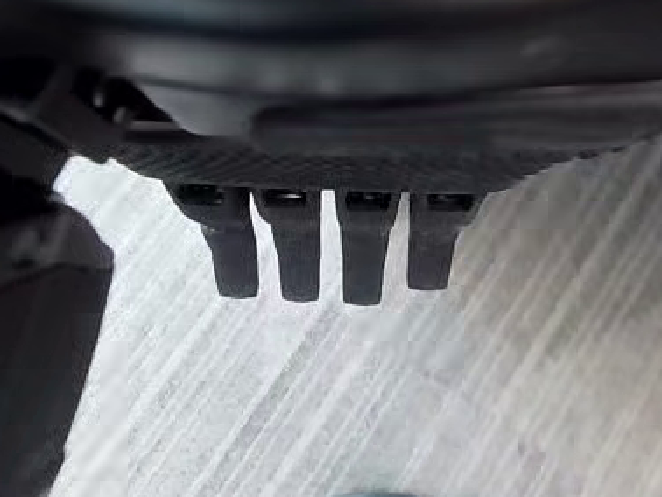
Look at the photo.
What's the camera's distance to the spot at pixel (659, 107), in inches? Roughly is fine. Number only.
3
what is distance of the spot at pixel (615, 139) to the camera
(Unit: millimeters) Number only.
72
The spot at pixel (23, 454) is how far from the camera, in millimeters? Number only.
88
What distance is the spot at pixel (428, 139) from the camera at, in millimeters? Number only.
71
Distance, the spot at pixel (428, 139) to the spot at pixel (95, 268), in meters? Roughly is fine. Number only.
0.06
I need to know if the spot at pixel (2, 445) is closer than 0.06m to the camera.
nope
